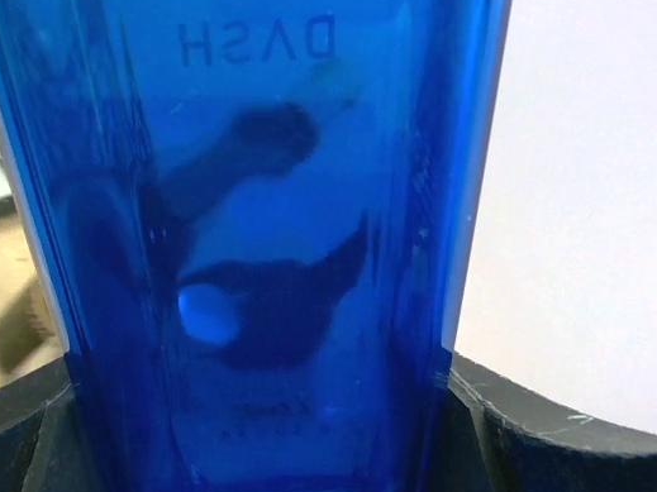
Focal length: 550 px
- From the camera's viewpoint, is the spot at <234, 205> closer in than the spot at <486, 362>? Yes or no?
- yes
- From the camera's viewpoint, is the spot at <434, 415> closer in than the spot at <444, 190>? Yes or no?
- no
- From the camera's viewpoint, is the spot at <22, 453> closer in than the spot at <617, 42>? Yes or no?
- yes
- How much distance separates the camera from the spot at <441, 243>?
- approx. 0.072 meters
